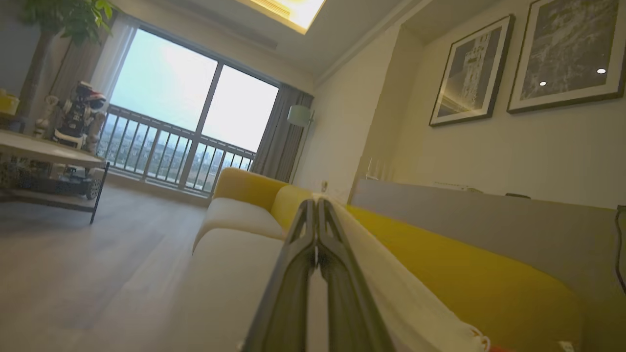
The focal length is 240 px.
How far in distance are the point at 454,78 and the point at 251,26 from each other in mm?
2465

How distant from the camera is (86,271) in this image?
1.103 metres

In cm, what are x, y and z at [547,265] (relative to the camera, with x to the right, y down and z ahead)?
(67.3, 23.0, 65.6)

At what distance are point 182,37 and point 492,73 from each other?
340.9 cm

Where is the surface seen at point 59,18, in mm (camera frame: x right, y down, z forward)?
(-2332, -1541, 2004)

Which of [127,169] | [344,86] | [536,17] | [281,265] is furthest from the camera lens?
[127,169]

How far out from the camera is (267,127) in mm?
3465

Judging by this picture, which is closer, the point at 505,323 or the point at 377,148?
the point at 505,323

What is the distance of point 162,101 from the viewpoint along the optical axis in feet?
10.449

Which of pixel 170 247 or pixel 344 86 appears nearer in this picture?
pixel 170 247

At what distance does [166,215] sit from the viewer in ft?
7.845

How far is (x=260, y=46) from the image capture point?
323.4cm

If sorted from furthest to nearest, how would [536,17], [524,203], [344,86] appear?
1. [344,86]
2. [536,17]
3. [524,203]

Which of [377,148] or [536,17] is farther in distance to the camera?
[377,148]

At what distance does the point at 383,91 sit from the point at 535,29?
941 mm

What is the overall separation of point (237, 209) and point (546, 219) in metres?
1.764

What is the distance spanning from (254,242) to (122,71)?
10.977ft

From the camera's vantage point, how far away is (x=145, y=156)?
10.339ft

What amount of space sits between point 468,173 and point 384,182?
1.497 feet

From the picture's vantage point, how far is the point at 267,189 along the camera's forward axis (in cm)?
261.2

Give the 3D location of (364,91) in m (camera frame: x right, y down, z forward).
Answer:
(0.454, -0.849, 2.130)

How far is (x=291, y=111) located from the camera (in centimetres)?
308.9

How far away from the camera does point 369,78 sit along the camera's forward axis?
213.8 centimetres
